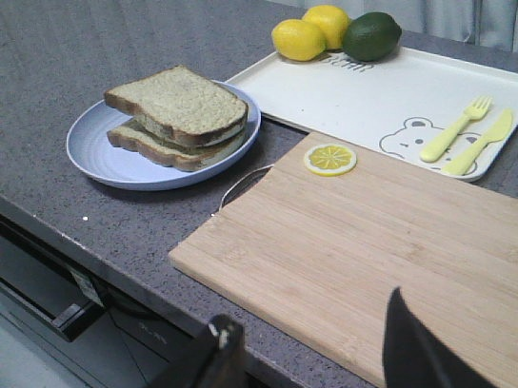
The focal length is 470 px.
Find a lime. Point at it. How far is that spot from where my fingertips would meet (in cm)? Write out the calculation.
Where the fingertips would meet: at (313, 345), depth ≈ 11.7 cm
Lime: at (373, 33), depth ≈ 67.8 cm
Ahead = object depth - fingertip depth = 67.8 - 11.7 = 56.1 cm
Right of the fingertips ≈ 10.0 cm
Down from the fingertips ≈ -29.6 cm
Total distance = sqrt(ahead^2 + right^2 + down^2) = sqrt(56.1^2 + 10.0^2 + (-29.6)^2) = 64.2 cm
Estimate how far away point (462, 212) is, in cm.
44.6
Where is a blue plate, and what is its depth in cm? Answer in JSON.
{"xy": [121, 168], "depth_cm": 54.1}
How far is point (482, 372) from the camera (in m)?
0.33
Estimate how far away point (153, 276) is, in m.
0.43
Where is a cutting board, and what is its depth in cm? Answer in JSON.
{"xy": [502, 275], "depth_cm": 38.9}
